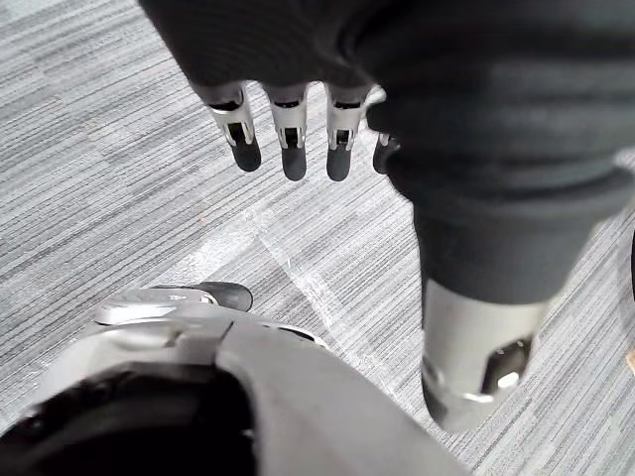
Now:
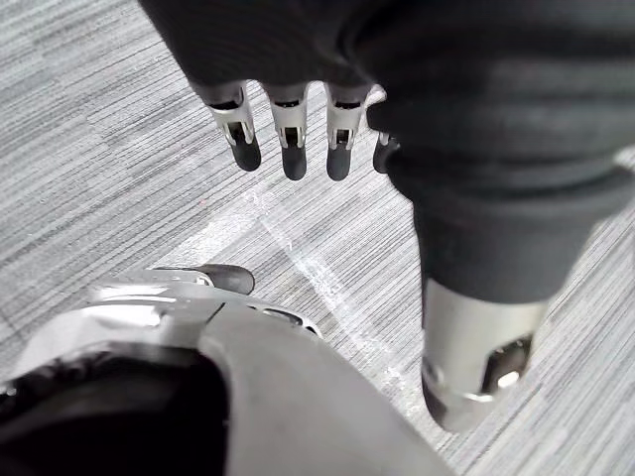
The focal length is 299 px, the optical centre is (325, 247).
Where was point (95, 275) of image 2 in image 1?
[92, 293]
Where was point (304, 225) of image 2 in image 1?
[302, 243]
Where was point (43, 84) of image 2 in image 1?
[43, 101]
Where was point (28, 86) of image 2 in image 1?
[28, 103]
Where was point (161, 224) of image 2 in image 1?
[160, 242]
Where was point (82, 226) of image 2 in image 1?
[80, 244]
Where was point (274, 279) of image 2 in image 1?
[272, 296]
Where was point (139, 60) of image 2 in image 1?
[141, 79]
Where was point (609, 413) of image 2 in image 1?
[596, 426]
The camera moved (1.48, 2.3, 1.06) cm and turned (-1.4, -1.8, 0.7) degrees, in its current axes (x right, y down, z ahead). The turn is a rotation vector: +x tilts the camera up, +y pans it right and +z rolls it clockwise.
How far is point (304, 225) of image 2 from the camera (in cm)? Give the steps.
In image 1: (302, 243)
Lens distortion: small
With the camera's turn undone = (302, 243) rotated by (1.4, 1.8, -0.7) degrees = (311, 236)
Parallax in y = 236 - 225 = 11 px
Pixels from centre = 236 - 247 = -11 px
Depth = (focal length · move down - pixels from centre · move ahead) / parallax = (299 · 2.3 - (-11) · 1.06) / 11 = (687.7 - (-11.66)) / 11 = 699.36 / 11 = 63.6 cm
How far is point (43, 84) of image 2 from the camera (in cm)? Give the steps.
In image 1: (43, 101)
Lens distortion: small
With the camera's turn undone = (43, 101) rotated by (1.4, 1.8, -0.7) degrees = (55, 100)
Parallax in y = 100 - 84 = 16 px
Pixels from centre = 100 - 247 = -147 px
Depth = (focal length · move down - pixels from centre · move ahead) / parallax = (299 · 2.3 - (-147) · 1.06) / 16 = (687.7 - (-155.82)) / 16 = 843.52 / 16 = 52.7 cm
